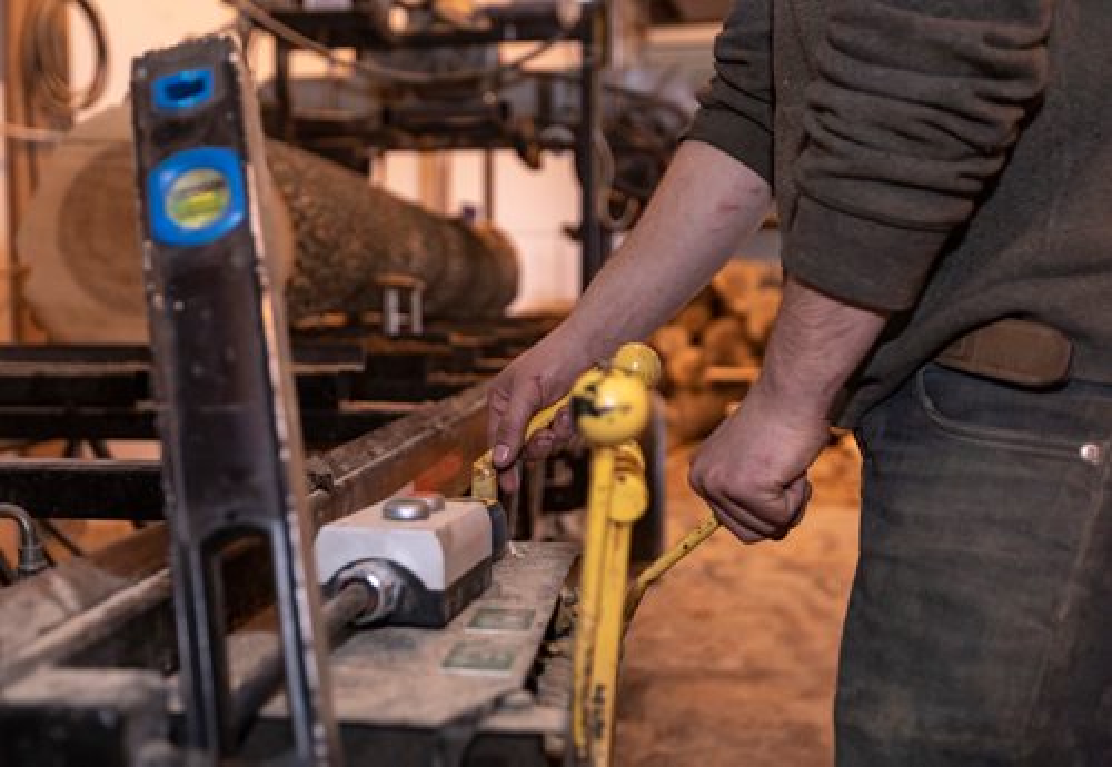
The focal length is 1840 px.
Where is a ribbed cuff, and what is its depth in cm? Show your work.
Location: (859, 256)
Opposite edges: (783, 236), (928, 274)
Size in the image = √((928 - 783)² + (274 - 236)²) = 150 px
Physical size ≈ 10.9 cm
Distance from the camera = focal length × physical size / size in the image = 1840 × 10.9 / 150 = 133.7 cm
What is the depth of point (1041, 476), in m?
1.417
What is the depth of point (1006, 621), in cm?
140.2
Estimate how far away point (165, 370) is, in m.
1.112
